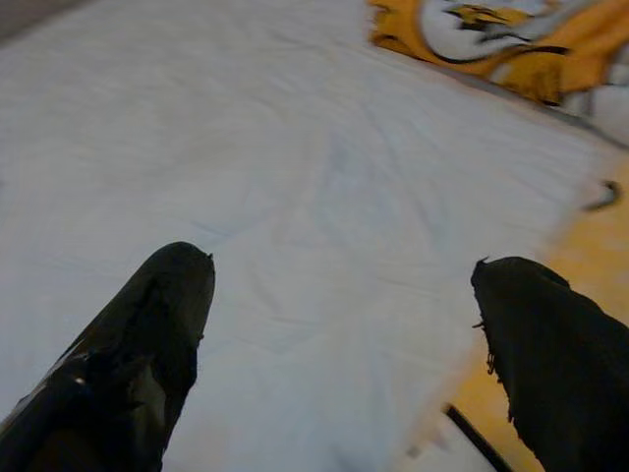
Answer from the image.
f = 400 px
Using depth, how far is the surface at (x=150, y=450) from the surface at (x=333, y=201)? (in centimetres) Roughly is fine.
30 cm.
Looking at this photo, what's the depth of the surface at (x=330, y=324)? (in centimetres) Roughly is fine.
27 cm.
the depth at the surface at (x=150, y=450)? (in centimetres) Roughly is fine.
7 cm.
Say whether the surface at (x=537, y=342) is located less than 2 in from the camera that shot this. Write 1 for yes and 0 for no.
0
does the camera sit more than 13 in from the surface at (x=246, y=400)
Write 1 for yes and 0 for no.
0
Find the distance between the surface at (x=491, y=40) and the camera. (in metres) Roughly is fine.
0.44 m.
